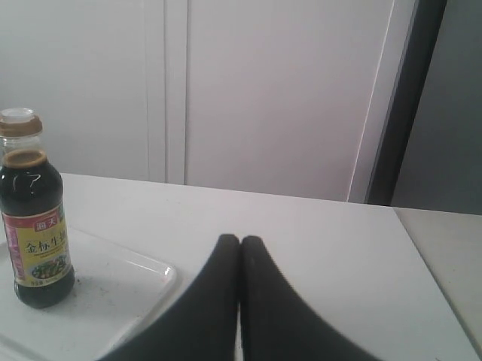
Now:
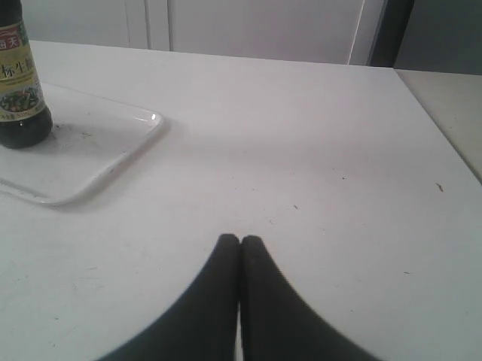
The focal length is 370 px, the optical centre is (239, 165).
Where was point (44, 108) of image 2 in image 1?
[70, 270]
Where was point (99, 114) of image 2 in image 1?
[117, 264]
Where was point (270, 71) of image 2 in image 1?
[276, 210]
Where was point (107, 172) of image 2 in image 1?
[121, 340]
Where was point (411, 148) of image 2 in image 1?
[410, 308]
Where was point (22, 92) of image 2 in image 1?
[53, 261]
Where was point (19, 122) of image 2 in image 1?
[46, 287]
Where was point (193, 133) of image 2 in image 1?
hidden
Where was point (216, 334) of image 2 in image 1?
on the gripper
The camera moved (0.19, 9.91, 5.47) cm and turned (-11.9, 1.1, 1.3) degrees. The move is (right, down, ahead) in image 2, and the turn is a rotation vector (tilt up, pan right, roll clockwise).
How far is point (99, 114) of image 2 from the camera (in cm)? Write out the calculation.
Same point in image 1: (117, 264)
Lens distortion: small
Without the rotation = (117, 264) rotated by (11.9, -1.1, -1.3) degrees = (115, 188)
Parallax in y = 188 - 114 = 74 px
Pixels from centre = 188 - 165 = 23 px
Depth = (focal length · move down - pixels from centre · move ahead) / parallax = (370 · 9.91 - 23 · 5.47) / 74 = (3666.7 - 125.81) / 74 = 3540.89 / 74 = 47.8 cm
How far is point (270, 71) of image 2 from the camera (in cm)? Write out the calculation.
Same point in image 1: (276, 210)
Lens distortion: small
Without the rotation = (276, 210) rotated by (11.9, -1.1, -1.3) degrees = (269, 132)
Parallax in y = 132 - 71 = 61 px
Pixels from centre = 132 - 165 = -33 px
Depth = (focal length · move down - pixels from centre · move ahead) / parallax = (370 · 9.91 - (-33) · 5.47) / 61 = (3666.7 - (-180.51)) / 61 = 3847.21 / 61 = 63.1 cm
